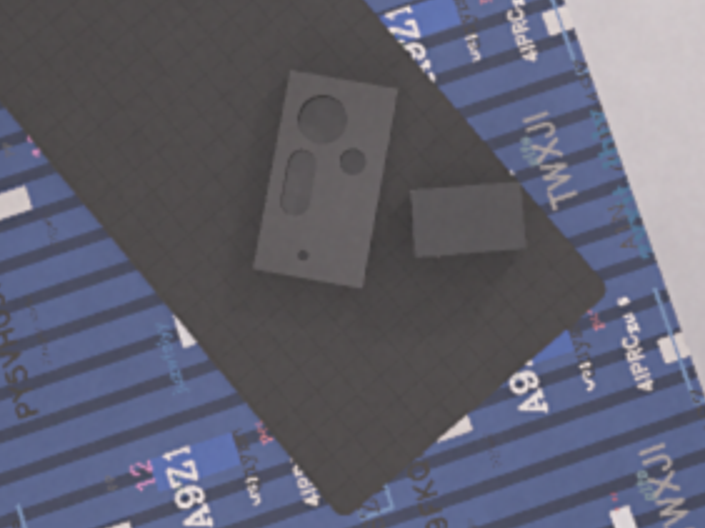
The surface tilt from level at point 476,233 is 0 deg.
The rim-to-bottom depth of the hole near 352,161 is 0.5 inches.
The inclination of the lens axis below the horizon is 87 deg.
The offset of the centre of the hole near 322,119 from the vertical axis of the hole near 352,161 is 1.8 inches.
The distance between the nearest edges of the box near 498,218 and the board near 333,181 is 1.0 inches.
